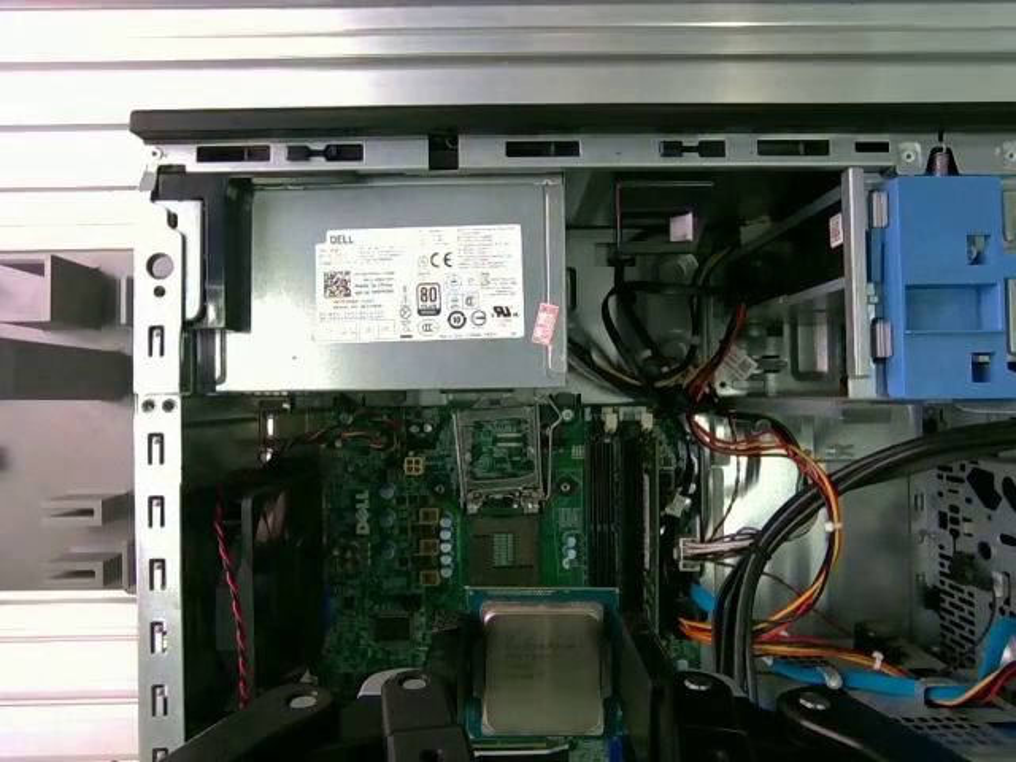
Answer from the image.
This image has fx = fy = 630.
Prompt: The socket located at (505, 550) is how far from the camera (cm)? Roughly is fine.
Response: 37

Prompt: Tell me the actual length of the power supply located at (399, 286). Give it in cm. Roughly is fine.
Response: 12

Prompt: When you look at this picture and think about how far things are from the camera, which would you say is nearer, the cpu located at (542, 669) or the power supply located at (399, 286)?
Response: cpu

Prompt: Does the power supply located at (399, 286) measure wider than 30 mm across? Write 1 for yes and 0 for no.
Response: 1

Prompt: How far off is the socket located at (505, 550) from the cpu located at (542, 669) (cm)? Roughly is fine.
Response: 23

